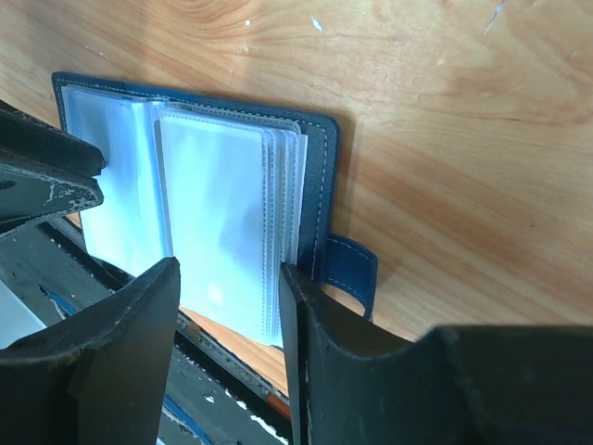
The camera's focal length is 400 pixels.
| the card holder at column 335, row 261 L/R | Right |
